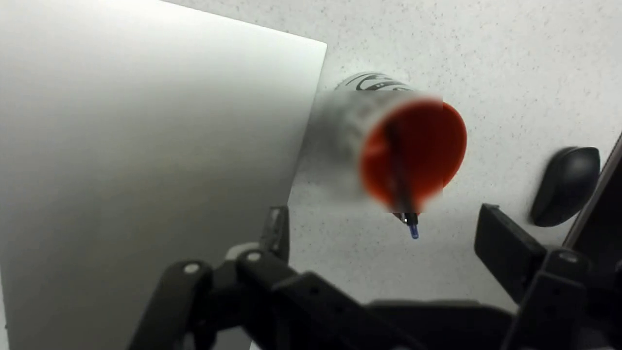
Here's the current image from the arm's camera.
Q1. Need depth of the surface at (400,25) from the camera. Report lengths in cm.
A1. ~31.1 centimeters

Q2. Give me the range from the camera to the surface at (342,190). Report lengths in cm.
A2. ~37.6 centimeters

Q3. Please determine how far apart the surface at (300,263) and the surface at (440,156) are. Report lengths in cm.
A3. ~20.1 centimeters

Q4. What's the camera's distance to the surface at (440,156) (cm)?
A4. ~29.9 centimeters

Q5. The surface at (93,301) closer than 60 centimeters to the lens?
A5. yes

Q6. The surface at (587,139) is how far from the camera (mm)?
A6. ~418 millimeters

